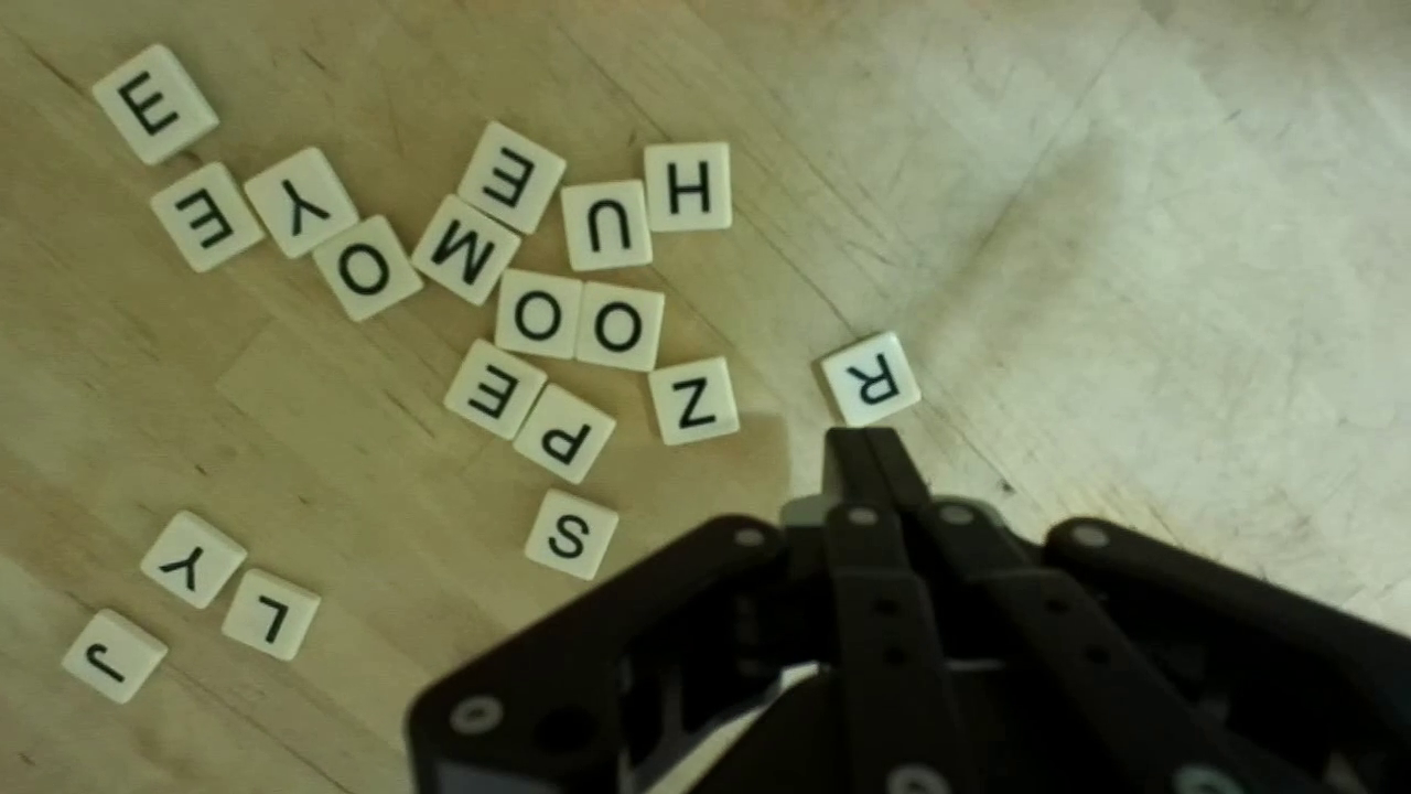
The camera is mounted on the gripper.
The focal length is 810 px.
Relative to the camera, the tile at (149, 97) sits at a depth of 17.5 cm.
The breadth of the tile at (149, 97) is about 2.0 cm.
